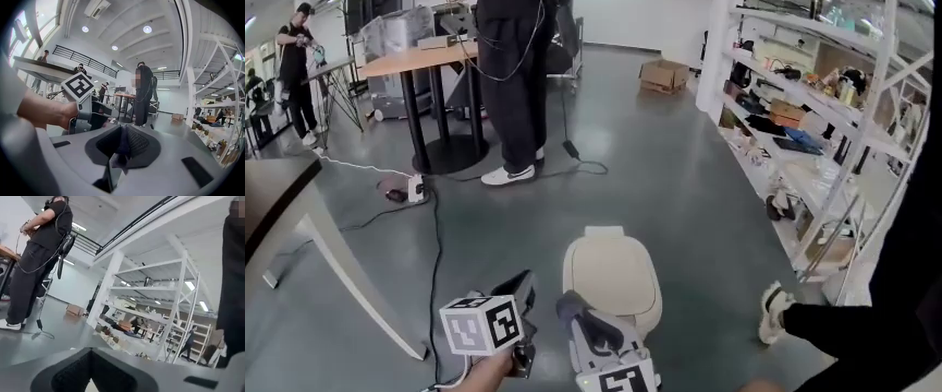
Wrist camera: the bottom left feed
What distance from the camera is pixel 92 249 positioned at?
527.1 centimetres

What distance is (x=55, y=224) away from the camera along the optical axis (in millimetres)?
782

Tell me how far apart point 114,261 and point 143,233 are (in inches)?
45.10

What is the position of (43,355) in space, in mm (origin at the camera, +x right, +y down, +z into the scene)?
(-647, 555, 661)

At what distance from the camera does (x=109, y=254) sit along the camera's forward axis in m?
3.64

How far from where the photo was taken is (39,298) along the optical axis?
6.840 feet

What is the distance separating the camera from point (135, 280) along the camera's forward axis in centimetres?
290.8

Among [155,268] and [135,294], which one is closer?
[155,268]

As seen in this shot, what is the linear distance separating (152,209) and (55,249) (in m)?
3.27

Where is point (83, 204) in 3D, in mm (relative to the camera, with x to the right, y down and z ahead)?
(-1898, -5302, 4789)

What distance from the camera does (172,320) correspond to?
1248mm

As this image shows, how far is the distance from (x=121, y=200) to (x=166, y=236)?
4.29 meters

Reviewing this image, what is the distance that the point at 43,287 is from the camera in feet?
6.65

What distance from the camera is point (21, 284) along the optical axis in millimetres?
657

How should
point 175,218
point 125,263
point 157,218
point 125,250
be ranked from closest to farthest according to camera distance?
point 175,218
point 157,218
point 125,250
point 125,263

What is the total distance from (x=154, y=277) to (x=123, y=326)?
4.066 feet

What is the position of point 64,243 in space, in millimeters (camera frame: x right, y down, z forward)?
(-578, -545, 927)

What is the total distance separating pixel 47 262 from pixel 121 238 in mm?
2695

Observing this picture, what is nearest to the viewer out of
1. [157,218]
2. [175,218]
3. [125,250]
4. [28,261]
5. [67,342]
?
[28,261]

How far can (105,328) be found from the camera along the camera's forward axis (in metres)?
2.75

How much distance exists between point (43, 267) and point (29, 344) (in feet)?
2.55

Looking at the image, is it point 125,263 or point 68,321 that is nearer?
point 68,321

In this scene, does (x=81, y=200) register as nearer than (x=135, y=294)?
No
